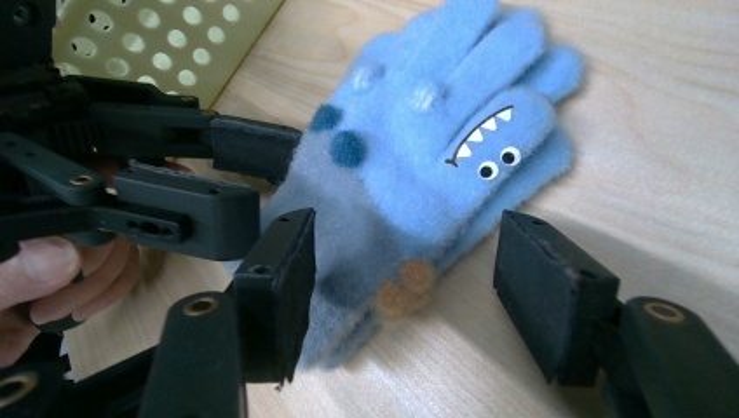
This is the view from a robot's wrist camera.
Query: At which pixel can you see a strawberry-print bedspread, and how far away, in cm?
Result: Strawberry-print bedspread not visible
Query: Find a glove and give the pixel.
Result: 445,148
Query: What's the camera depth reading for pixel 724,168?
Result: About 9.2 cm
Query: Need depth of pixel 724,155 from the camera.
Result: About 9.3 cm
